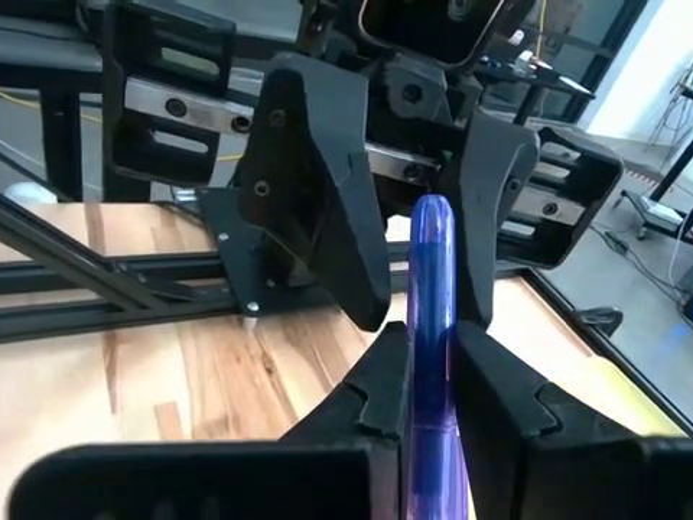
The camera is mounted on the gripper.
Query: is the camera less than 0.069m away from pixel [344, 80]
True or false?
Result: false
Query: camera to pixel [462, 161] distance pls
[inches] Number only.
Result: 5.3
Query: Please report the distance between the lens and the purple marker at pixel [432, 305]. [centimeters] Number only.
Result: 9.3
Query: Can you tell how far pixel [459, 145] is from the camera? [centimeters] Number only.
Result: 14.2
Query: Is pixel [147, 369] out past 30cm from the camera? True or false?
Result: true
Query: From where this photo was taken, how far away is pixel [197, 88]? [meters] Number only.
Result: 0.155
